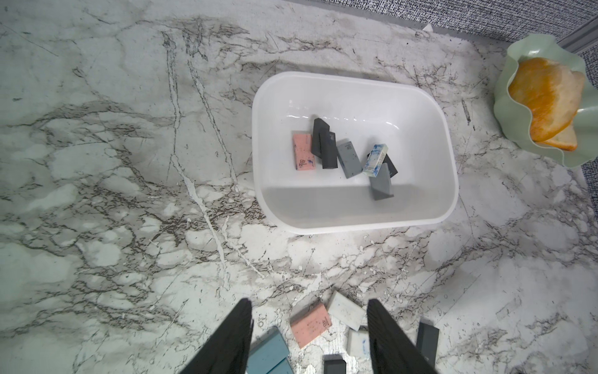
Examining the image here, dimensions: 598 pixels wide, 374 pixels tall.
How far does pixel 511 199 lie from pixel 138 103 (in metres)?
0.563

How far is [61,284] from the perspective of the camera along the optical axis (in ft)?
0.632

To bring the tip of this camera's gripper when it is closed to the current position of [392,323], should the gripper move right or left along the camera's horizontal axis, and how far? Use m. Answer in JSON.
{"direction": "right", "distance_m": 0.032}

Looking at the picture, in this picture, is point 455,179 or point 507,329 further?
point 507,329

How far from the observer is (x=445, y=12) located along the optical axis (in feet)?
1.280

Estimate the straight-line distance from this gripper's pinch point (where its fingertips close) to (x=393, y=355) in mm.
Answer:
40

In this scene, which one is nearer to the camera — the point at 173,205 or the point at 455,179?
the point at 173,205

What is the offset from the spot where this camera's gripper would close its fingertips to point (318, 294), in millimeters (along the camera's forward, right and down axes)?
(155, 15, 66)

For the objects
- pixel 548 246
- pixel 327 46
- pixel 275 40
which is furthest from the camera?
pixel 548 246

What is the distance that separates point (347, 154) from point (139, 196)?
0.245 m

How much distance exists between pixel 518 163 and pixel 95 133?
62.3 centimetres

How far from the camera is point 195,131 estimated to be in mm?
246

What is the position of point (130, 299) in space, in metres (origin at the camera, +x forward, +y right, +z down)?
(0.204, -0.171, 0.100)

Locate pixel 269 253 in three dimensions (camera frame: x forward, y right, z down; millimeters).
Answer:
(244, -41, 69)

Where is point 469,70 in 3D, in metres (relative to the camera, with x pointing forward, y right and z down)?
(0.384, 0.301, -0.206)

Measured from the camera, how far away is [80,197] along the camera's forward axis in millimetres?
207

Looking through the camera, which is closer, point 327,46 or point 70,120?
point 70,120

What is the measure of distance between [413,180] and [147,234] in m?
0.341

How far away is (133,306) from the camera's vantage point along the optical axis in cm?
20.4

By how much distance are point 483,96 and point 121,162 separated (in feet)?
1.837

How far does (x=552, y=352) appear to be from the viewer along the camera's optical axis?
0.325 meters

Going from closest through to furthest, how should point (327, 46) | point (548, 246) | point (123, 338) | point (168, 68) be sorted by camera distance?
point (123, 338)
point (168, 68)
point (327, 46)
point (548, 246)

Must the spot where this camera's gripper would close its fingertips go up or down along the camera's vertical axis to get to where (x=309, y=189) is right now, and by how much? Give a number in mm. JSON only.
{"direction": "up", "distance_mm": 52}

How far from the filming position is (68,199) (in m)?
0.205

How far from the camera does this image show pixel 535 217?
0.366m

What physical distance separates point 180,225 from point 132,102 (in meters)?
0.141

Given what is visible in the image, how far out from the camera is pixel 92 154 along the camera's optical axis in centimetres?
21.6
